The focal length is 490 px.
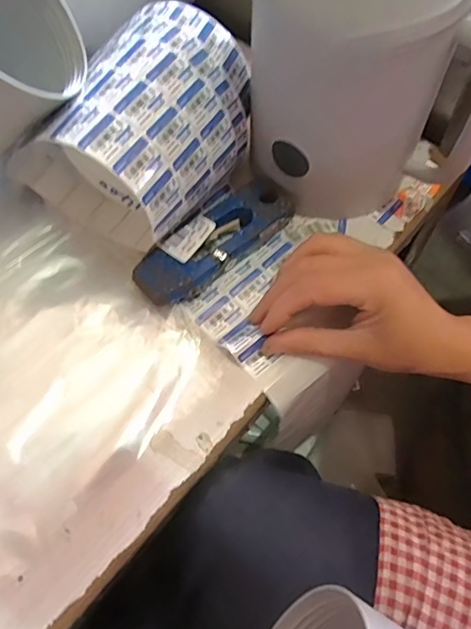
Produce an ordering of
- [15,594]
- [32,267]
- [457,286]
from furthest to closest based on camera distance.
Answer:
1. [457,286]
2. [32,267]
3. [15,594]

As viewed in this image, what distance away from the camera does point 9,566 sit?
0.943 ft

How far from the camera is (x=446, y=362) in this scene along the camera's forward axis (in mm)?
333

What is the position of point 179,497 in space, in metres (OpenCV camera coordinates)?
(-0.036, 0.115, 0.312)

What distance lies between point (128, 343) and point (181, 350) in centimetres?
3.8

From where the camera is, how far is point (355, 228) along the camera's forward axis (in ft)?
1.327

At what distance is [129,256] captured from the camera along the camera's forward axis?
38.5 cm

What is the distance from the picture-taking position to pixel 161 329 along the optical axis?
35.5cm

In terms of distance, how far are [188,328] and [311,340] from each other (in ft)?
0.291

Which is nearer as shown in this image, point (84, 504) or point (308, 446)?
point (84, 504)

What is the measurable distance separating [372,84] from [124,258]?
212mm

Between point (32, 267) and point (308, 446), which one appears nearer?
point (32, 267)

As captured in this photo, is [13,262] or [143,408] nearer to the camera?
[143,408]

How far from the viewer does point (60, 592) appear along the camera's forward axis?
0.285m

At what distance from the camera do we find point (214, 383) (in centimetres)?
34.2

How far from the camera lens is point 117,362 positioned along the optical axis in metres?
0.342

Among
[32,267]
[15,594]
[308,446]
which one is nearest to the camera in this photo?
[15,594]

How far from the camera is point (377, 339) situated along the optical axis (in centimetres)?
32.8

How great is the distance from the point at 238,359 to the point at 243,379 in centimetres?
1.5

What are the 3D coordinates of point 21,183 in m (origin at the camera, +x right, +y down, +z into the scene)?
(-0.171, -0.105, 0.396)

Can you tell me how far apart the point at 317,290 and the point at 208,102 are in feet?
0.496

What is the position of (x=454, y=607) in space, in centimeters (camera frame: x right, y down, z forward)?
(12.6, 16.8, 28.5)

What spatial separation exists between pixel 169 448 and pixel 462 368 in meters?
0.204
